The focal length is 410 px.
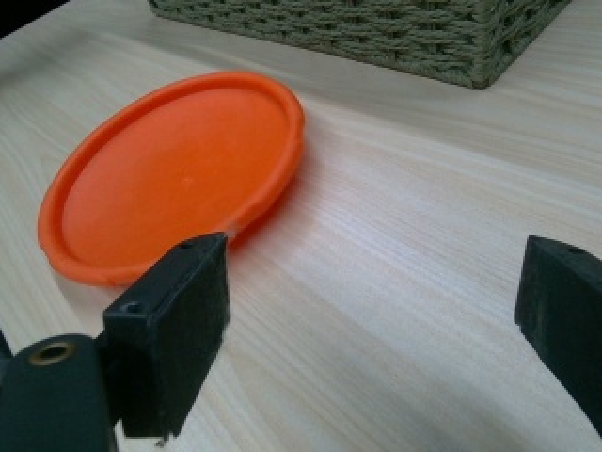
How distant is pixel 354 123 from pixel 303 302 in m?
0.112

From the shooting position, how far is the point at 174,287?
0.073m

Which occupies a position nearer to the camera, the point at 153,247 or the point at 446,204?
the point at 446,204

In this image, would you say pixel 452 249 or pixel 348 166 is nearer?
pixel 452 249

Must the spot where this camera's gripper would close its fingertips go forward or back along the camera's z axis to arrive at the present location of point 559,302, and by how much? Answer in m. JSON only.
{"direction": "back", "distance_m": 0.033}

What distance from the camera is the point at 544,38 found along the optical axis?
0.225 metres

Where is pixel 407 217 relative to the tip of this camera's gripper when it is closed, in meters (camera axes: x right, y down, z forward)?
(0.029, -0.010, 0.065)

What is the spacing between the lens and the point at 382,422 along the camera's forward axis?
129 millimetres

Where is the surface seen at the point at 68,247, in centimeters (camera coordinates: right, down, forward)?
(-11.9, 1.1, 21.9)

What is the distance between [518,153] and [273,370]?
14.2 centimetres

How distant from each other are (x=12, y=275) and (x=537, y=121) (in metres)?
0.288

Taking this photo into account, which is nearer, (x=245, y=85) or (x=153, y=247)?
(x=153, y=247)

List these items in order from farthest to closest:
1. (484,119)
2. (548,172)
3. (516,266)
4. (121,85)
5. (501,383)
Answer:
(121,85) → (484,119) → (548,172) → (516,266) → (501,383)

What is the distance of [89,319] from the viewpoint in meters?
0.198

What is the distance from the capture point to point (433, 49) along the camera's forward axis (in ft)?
0.714

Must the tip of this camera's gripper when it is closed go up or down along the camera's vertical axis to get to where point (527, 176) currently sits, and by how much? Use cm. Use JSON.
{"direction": "up", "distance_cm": 2.8}

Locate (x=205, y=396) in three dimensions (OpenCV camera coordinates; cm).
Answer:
(-3.5, 6.4, 15.5)

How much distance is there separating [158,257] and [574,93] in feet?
0.715

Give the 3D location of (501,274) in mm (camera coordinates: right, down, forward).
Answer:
(75, 18, 147)

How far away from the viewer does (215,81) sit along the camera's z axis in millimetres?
267

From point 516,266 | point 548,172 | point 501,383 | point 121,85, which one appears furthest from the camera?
point 121,85

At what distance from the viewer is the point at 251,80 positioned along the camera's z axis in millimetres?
250

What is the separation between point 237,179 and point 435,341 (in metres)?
0.129

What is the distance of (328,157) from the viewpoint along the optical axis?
218 millimetres

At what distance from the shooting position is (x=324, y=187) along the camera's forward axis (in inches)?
8.05

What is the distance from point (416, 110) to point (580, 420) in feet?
0.532

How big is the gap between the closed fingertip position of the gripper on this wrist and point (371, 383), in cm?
5.5
